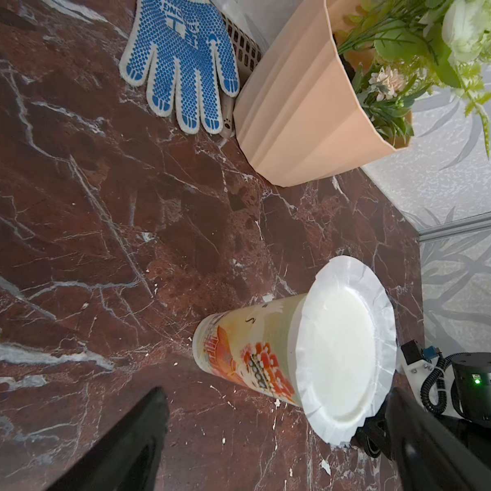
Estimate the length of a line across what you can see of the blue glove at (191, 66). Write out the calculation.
True span ≈ 15.2 cm
Edge pixels: (119, 66), (236, 66)
Span in the image = 236 - 119 = 117 px
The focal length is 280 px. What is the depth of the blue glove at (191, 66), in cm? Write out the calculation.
Depth = focal length * true span / span in the image = 280 * 15.2 / 117 = 36.4 cm
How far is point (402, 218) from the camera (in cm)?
79.3
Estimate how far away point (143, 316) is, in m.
0.264
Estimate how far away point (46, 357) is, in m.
0.211
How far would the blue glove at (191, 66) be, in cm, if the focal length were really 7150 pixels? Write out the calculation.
Depth = focal length * true span / span in the image = 7150 * 15.2 / 117 = 928.9 cm
